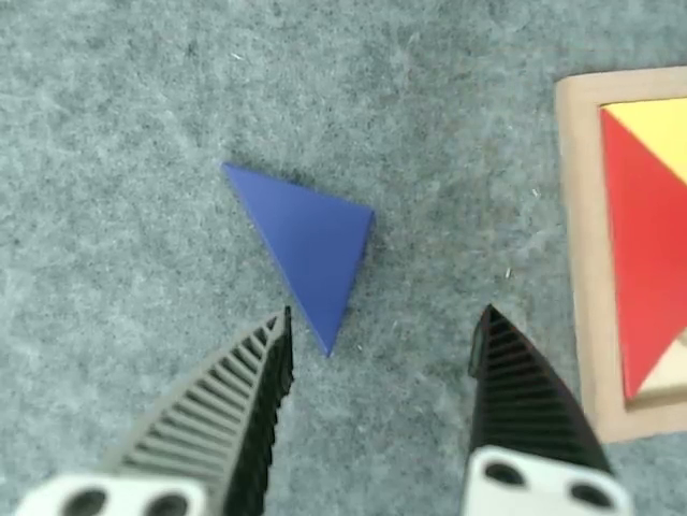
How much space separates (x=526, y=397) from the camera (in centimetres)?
9.4

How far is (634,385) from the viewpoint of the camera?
6.49 inches

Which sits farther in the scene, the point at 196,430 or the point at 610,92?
the point at 610,92

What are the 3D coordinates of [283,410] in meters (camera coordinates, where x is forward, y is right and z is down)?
(0.157, -0.019, 0.049)

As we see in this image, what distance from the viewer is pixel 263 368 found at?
10.2 centimetres

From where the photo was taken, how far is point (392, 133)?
0.159 meters

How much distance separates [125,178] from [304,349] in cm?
7.7

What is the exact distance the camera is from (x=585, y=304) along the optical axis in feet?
0.549

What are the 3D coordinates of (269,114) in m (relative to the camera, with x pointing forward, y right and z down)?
(0.155, -0.023, -0.046)

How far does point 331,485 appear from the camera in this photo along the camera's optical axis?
0.523 ft

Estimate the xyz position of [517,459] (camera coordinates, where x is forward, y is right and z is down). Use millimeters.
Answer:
(76, 27, 31)

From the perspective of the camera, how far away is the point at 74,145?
0.487 ft

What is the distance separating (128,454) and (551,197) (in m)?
0.147

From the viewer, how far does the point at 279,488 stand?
15.8 centimetres

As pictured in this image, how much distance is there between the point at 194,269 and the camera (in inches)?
6.01

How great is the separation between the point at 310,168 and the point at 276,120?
0.018m

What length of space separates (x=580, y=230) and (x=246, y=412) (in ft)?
0.433

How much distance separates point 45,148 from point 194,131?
4.4 cm

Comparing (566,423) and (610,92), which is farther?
(610,92)

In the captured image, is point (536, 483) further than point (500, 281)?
No

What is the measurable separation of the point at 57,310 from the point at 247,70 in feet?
0.308
